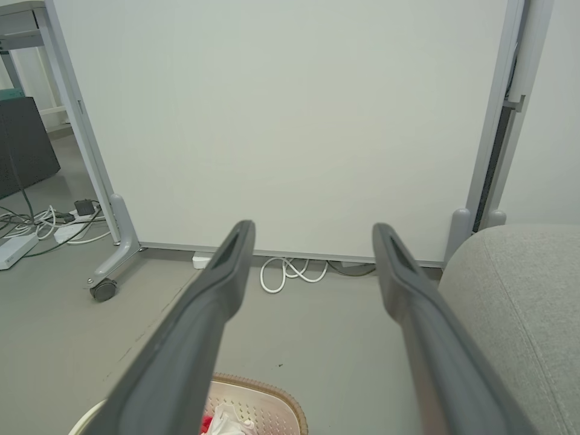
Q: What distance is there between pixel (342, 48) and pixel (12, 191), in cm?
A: 194.4 centimeters
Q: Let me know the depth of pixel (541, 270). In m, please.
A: 0.314 meters
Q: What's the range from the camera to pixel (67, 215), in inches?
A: 50.2 inches
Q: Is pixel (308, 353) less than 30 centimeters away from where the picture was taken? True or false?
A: False
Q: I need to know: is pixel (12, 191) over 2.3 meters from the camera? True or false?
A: False
